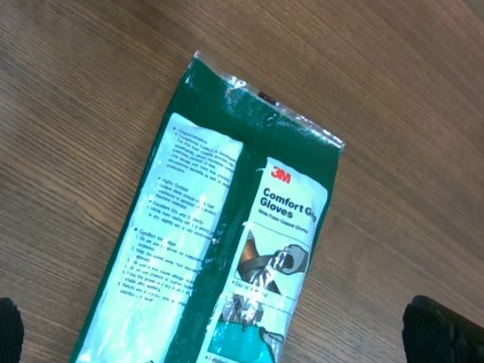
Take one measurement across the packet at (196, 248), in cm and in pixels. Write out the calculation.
Actual span ≈ 12.4 cm
Edges: (126, 221), (300, 288)
Span in pixels = √((300 - 126)² + (288 - 221)²) = 186 px
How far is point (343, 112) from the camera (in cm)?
30.4
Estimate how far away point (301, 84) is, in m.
0.291
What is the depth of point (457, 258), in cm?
33.6
